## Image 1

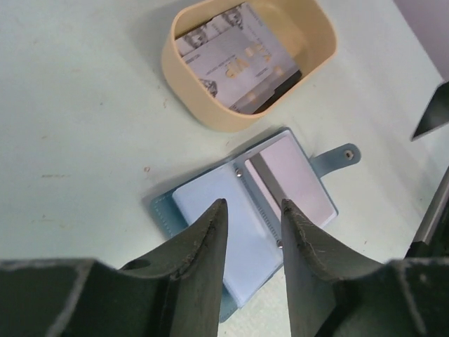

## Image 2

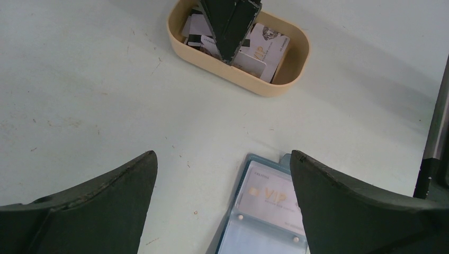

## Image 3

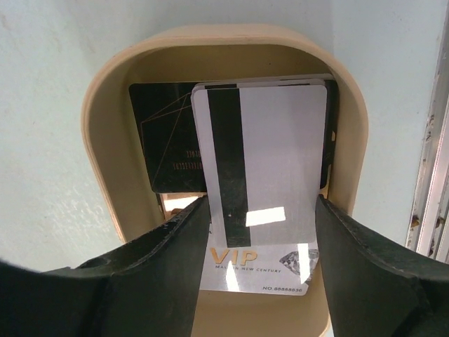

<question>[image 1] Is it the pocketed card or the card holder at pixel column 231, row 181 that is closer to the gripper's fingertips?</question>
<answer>card holder</answer>
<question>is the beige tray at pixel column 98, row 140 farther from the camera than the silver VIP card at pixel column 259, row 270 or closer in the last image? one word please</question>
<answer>closer</answer>
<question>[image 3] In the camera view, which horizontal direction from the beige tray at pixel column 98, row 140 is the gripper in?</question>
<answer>right</answer>
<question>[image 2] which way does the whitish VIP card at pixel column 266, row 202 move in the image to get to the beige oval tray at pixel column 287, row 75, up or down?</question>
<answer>up</answer>
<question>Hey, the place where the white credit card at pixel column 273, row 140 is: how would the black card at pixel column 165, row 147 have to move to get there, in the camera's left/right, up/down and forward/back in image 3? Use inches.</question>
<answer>right: 1.9, up: 0.1, back: 0.1</answer>
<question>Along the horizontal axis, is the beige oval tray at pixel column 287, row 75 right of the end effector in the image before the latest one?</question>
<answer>Yep.</answer>
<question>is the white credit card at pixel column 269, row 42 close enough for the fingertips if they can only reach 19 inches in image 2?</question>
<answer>Yep.</answer>
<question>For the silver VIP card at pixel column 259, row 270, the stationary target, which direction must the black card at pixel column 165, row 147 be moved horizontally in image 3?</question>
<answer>right</answer>
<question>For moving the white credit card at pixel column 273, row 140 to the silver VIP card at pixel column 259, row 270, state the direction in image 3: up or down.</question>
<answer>down</answer>
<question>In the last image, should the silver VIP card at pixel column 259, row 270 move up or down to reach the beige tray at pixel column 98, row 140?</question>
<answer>up</answer>
